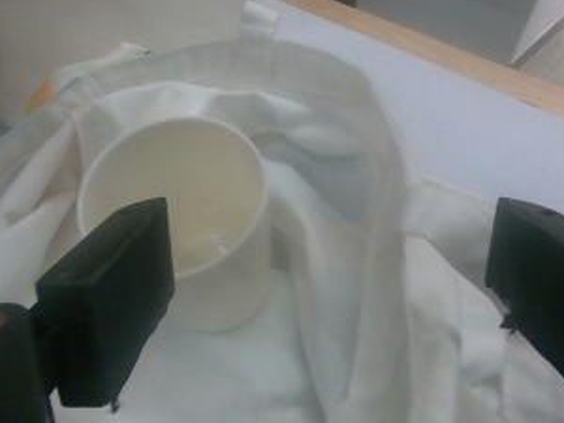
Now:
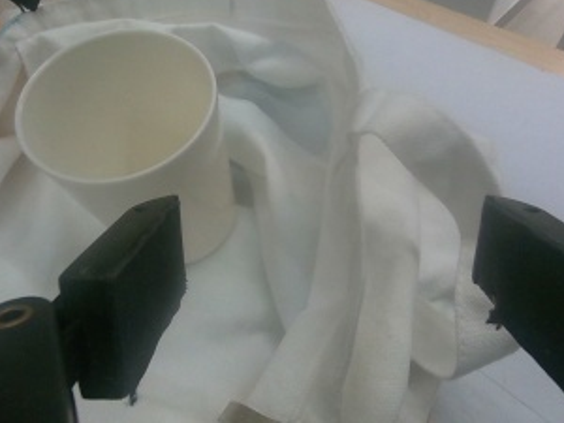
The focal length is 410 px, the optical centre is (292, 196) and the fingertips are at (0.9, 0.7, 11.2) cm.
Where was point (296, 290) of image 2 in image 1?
[336, 371]
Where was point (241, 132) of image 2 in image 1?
[283, 202]
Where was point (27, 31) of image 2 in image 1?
[81, 97]
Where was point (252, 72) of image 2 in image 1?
[292, 137]
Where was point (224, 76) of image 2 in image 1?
[263, 135]
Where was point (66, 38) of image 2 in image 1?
[118, 106]
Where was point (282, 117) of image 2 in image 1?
[320, 181]
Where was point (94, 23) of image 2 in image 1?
[142, 87]
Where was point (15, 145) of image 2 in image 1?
[65, 209]
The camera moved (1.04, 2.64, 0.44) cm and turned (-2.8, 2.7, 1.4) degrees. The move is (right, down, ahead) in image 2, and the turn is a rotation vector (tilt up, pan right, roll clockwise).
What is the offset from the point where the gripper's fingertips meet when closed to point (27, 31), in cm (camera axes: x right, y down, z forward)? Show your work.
Match in image 1: (81, 97)
Lens distortion: small
With the camera's turn undone = (81, 97) rotated by (2.8, -2.7, -1.4) degrees = (50, 78)
Disparity in y = 78 - 31 = 47 px
Pixels from centre = 78 - 196 = -118 px
Depth = (focal length * move down - pixels from centre * move ahead) / disparity = (410 * 2.64 - (-118) * 0.44) / 47 = (1082.4 - (-51.92)) / 47 = 1134.32 / 47 = 24.1 cm
Right of the camera ~ -15.8 cm
Down from the camera ~ -9.8 cm
Offset = (right, down, depth) - fingertips = (-15.8, -9.8, 24.1) - (0.9, 0.7, 11.2) = (-16.7, -10.5, 12.9) cm
Between the fingers? no
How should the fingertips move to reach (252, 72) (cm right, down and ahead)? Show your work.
Match in image 1: (292, 137)
Lens distortion: small
With the camera's turn undone = (292, 137) rotated by (2.8, -2.7, -1.4) degrees = (271, 117)
Disparity in y = 117 - 72 = 45 px
Pixels from centre = 117 - 196 = -79 px
Depth = (focal length * move down - pixels from centre * move ahead) / disparity = (410 * 2.64 - (-79) * 0.44) / 45 = (1082.4 - (-34.76)) / 45 = 1117.16 / 45 = 24.8 cm
Right of the camera = (x - centre x) * depth / focal length = (252 - 292) * 24.8 / 410 = -2.4 cm
Down from the camera = (y - centre y) * depth / focal length = (72 - 196) * 24.8 / 410 = -7.5 cm
Offset = (right, down, depth) - fingertips = (-2.4, -7.5, 24.8) - (0.9, 0.7, 11.2) = (-3.3, -8.2, 13.6) cm
Between the fingers? no
